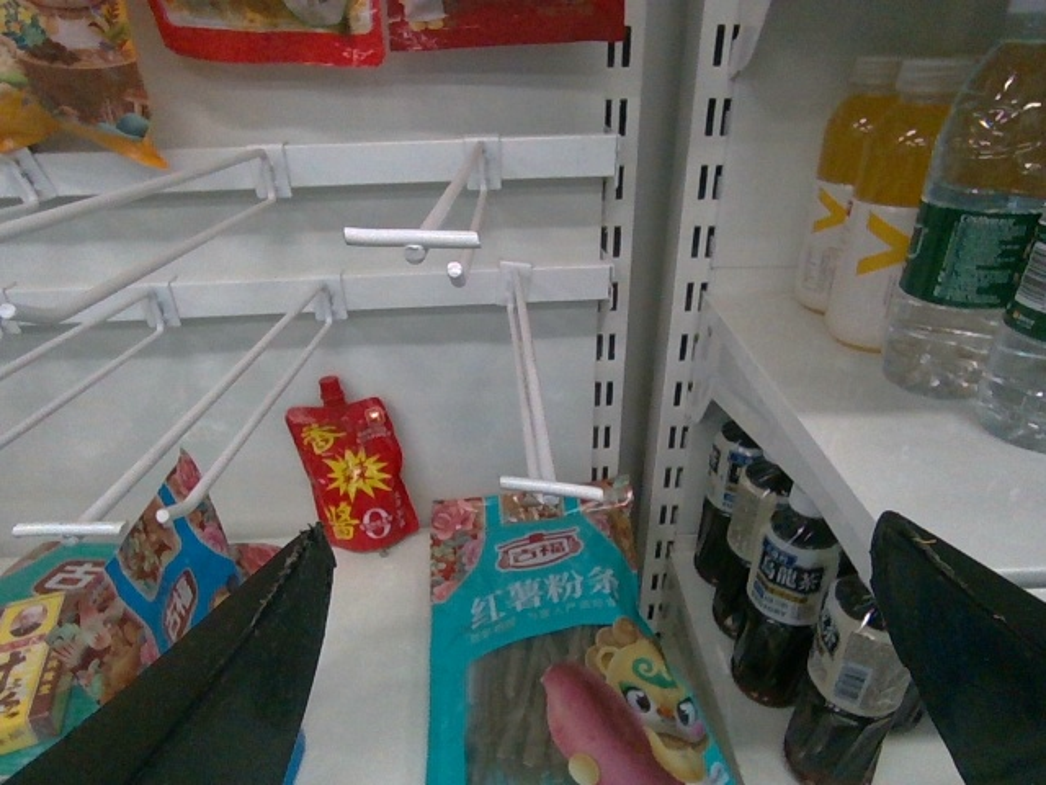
- how far and which way, in camera directions (left/right, up/down, forward/back), is the teal snack bag located at (x=558, y=690) from the bottle located at (x=873, y=74)?
- 0.209 m to the left, then 0.414 m down, then 0.013 m forward.
- Does the small red spouted pouch have a width larger than 0.053 m? True or false?
- True.
- Horizontal direction for moving the small red spouted pouch to the bottle? (left/right)
- Right.
- Direction in the image for moving the small red spouted pouch to the bottle? Answer up or down.
- Up.
